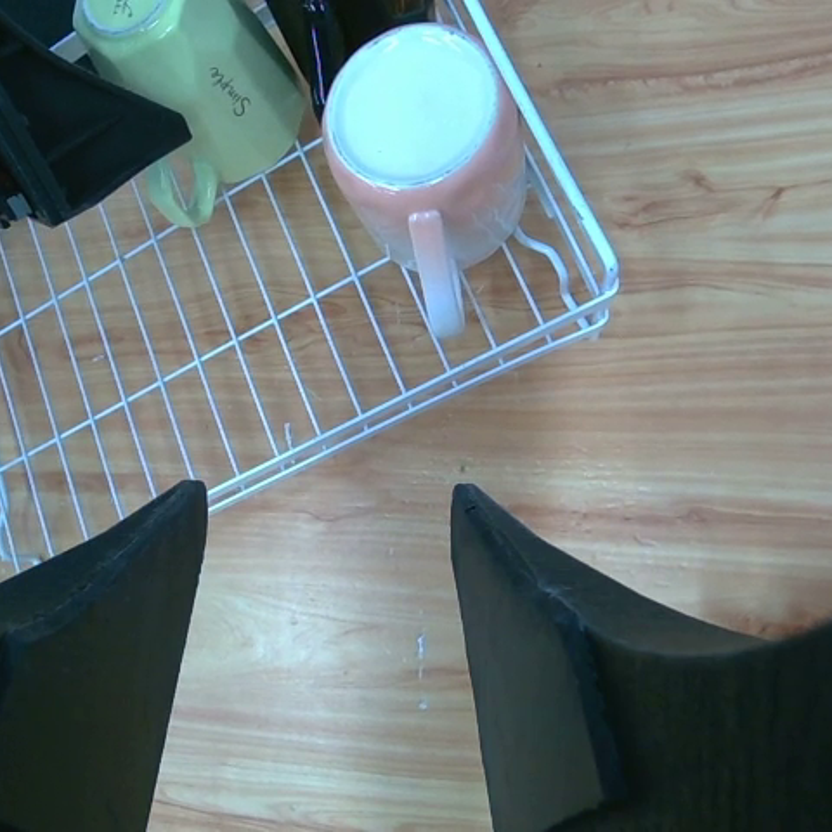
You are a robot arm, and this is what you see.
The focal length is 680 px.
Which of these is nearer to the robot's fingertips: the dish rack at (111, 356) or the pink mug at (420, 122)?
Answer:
The pink mug
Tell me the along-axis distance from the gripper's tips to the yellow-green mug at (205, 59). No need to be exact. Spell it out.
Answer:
Two hundred forty-three millimetres
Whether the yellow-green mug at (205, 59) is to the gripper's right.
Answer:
Nope
